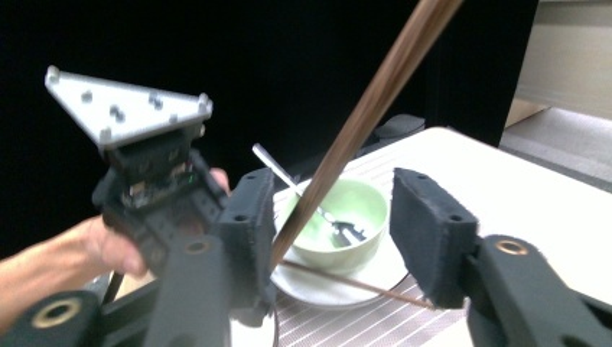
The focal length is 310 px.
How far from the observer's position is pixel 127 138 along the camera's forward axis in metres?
0.158

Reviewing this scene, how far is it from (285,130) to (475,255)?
56.38 inches

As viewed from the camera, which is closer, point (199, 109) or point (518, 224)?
point (199, 109)

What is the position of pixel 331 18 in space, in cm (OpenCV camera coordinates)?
(11.2, -66.7, 135.2)

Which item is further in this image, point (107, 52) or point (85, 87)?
point (107, 52)

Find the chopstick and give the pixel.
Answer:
(361, 109)

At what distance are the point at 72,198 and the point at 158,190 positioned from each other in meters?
1.215

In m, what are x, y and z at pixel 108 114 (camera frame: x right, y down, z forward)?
(-0.102, -0.030, 0.161)

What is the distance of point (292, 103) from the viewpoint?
1437mm

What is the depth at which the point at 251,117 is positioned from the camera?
53.78 inches

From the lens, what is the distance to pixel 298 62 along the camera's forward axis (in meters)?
1.362

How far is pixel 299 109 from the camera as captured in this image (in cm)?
146.8

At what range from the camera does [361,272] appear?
1.071 feet

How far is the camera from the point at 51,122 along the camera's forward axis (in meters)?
1.015

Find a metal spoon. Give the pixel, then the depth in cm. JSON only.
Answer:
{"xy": [341, 229], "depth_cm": 35.9}

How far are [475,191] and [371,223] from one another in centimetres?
17.5

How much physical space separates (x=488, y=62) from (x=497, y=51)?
0.055 m

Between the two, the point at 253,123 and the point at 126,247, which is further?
the point at 253,123

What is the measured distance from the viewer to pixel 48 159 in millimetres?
1059
